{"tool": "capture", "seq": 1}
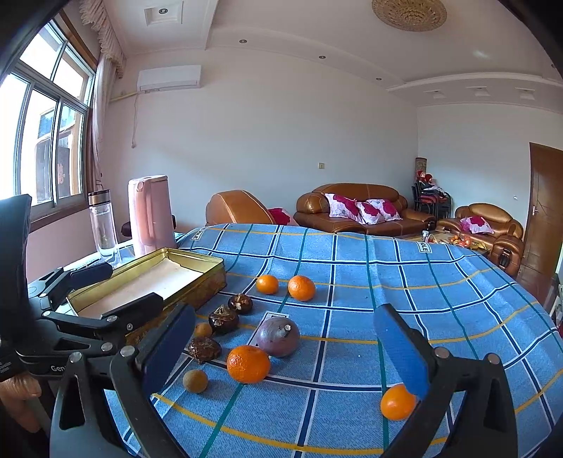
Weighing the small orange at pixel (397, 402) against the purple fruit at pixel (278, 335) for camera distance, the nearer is the small orange.
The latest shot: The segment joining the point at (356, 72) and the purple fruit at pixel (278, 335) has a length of 3.93 m.
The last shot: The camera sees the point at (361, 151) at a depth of 3.14 m.
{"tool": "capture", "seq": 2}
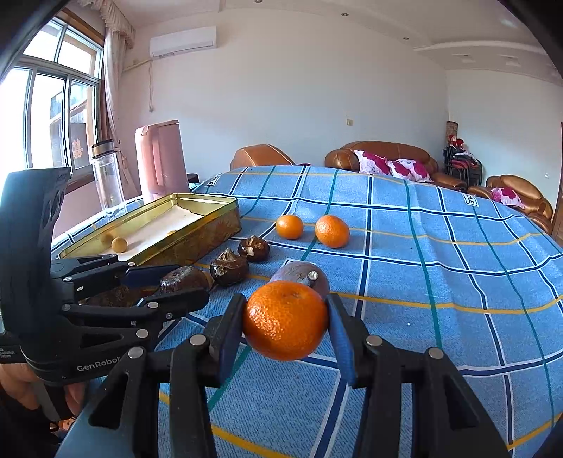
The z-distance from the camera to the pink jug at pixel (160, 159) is 0.42 m.
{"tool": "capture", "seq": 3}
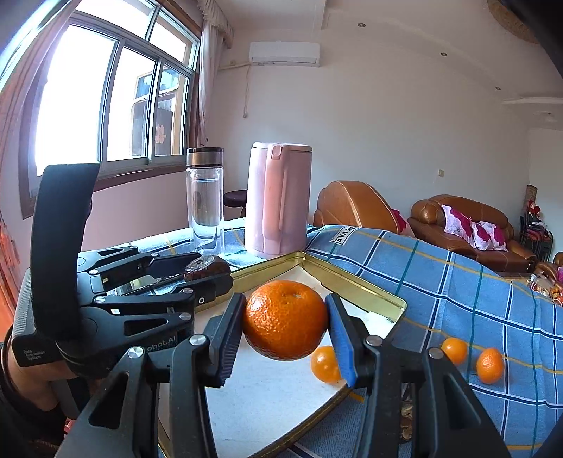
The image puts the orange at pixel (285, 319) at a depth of 0.09 m.
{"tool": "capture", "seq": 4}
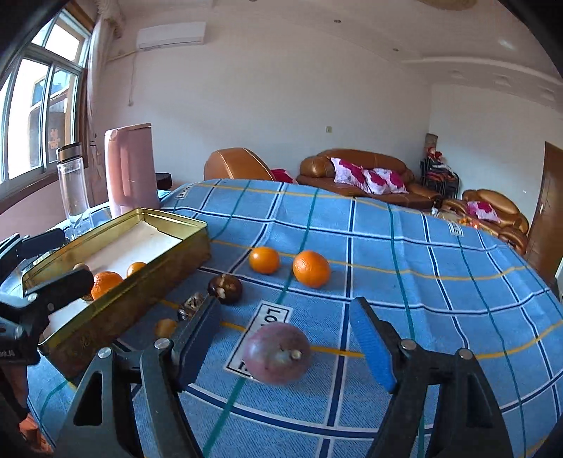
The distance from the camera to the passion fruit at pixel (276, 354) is 0.13 m.
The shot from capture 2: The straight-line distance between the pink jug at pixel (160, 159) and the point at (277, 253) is 0.38 m.
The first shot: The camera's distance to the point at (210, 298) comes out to 0.36 m.
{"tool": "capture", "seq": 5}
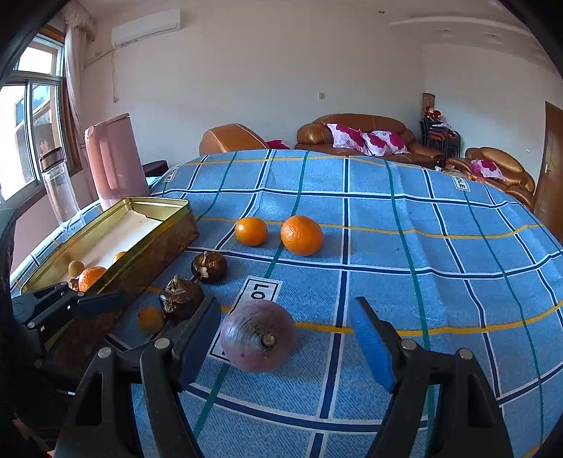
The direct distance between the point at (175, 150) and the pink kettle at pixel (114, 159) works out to 2.13 m.
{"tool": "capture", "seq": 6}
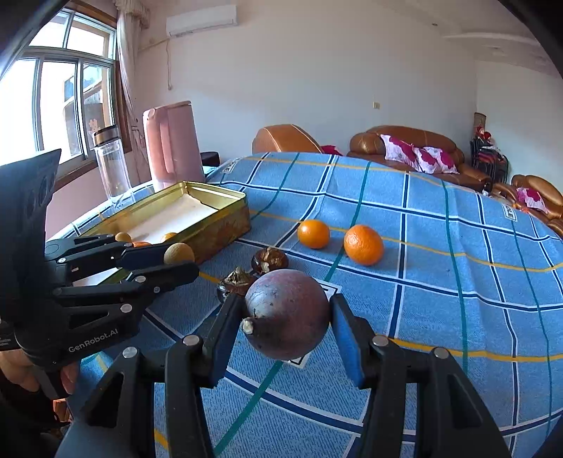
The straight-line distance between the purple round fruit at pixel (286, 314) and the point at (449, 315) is 0.18 m.
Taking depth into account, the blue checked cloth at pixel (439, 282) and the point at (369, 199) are 0.19 m apart.
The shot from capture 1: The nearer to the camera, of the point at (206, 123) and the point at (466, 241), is the point at (466, 241).
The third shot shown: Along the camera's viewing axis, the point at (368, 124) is 2.07 m out.
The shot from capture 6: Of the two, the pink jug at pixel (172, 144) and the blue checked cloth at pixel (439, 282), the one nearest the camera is the blue checked cloth.
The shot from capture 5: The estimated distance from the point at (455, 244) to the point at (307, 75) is 2.84 m.
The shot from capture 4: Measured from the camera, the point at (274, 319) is 0.21 m away.
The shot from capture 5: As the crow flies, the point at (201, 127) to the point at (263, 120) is 0.74 m.
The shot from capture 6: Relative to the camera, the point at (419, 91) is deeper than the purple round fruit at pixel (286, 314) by 1.99 m.
